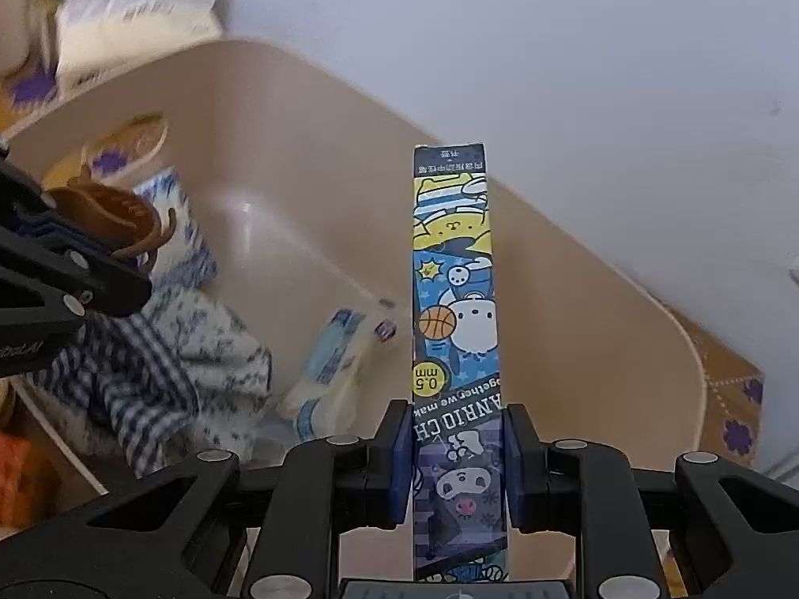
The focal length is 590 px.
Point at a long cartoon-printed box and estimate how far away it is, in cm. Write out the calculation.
Location: (457, 295)
Endpoints: (412, 365), (500, 361)
Size in the image = sqrt((500 - 412)**2 + (365 - 361)**2) = 88 px
Real size ~ 2.2 cm
Depth = focal length * real size / size in the image = 590 * 2.2 / 88 = 14.8 cm
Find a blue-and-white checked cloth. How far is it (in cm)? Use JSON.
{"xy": [145, 359], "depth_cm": 22.5}
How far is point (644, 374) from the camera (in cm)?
26.9
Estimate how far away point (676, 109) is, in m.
0.358
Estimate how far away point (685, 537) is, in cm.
8.1
